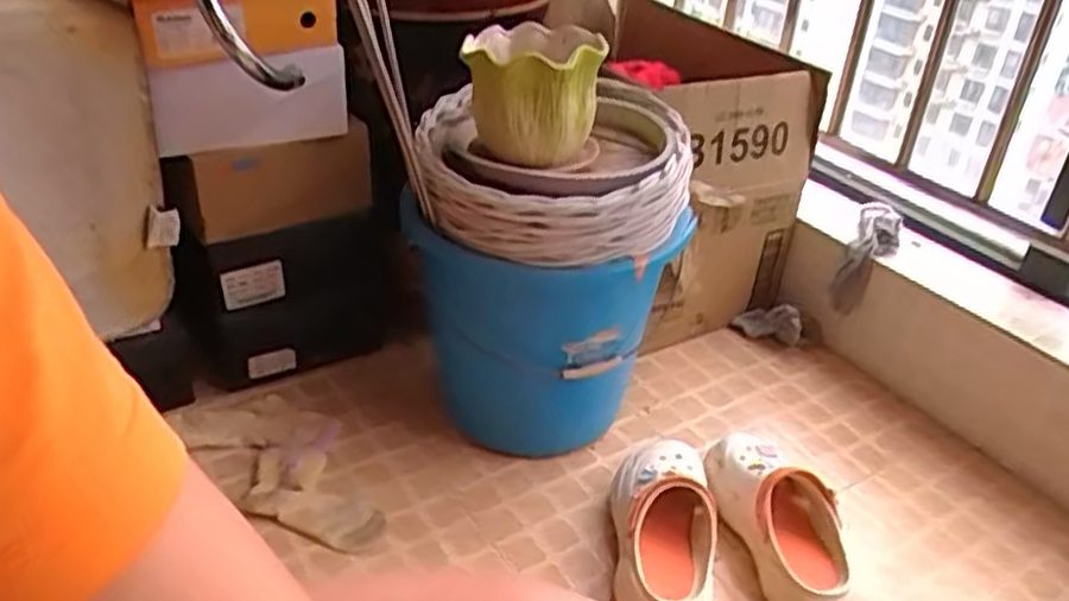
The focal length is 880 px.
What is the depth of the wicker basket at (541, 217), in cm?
103.4
